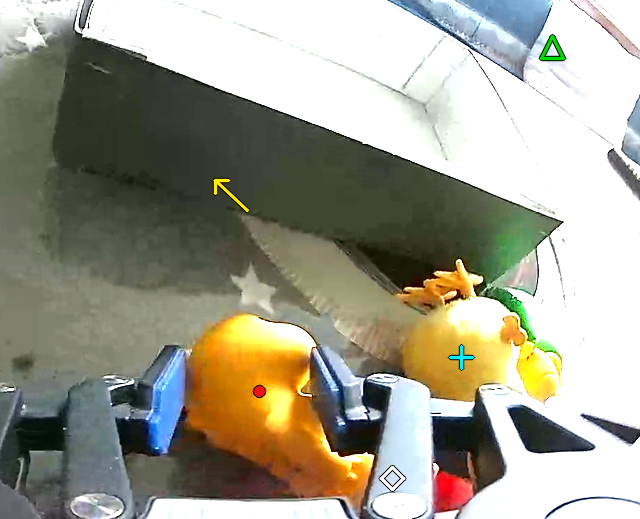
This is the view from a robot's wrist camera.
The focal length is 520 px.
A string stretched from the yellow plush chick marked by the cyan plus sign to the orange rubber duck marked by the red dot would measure 0.104 m.
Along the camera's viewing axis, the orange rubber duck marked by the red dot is 0.143 m out.
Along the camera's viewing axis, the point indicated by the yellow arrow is 0.231 m out.
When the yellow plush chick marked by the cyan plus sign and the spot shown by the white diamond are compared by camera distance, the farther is the yellow plush chick marked by the cyan plus sign.
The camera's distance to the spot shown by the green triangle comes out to 1.844 m.
